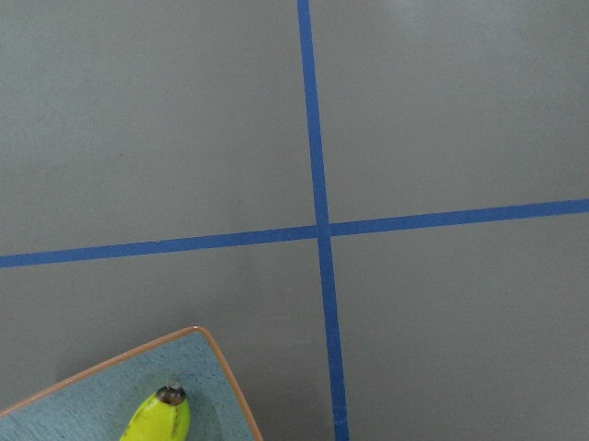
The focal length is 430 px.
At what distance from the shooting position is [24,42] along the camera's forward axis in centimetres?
39.9

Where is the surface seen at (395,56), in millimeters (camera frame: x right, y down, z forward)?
(83, -136, 350)

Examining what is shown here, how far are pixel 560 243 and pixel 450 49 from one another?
174 millimetres

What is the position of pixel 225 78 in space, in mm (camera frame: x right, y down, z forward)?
(-59, -123, 366)

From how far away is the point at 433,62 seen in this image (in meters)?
0.345

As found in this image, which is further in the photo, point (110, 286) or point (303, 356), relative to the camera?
point (110, 286)

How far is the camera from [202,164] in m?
0.354

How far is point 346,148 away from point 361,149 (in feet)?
0.038

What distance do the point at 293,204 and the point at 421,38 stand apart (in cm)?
17.4

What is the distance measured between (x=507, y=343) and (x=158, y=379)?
23.9 centimetres

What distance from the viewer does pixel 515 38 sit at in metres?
0.341

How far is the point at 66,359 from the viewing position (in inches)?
13.26

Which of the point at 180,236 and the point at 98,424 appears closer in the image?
the point at 98,424

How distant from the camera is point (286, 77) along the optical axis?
0.359 meters

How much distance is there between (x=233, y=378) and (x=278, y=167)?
166 millimetres

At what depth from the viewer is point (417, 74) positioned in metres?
0.345

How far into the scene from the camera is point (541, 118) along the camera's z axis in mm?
326

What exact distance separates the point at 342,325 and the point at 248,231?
10.2 centimetres

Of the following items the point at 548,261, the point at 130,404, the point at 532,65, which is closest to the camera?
the point at 130,404

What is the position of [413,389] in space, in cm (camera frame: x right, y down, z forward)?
(8.4, 11.8, 30.3)

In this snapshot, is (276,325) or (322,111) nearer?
(276,325)

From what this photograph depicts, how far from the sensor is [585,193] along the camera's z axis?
0.312 meters

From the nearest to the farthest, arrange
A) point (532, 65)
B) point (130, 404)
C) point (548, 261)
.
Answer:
point (130, 404), point (548, 261), point (532, 65)
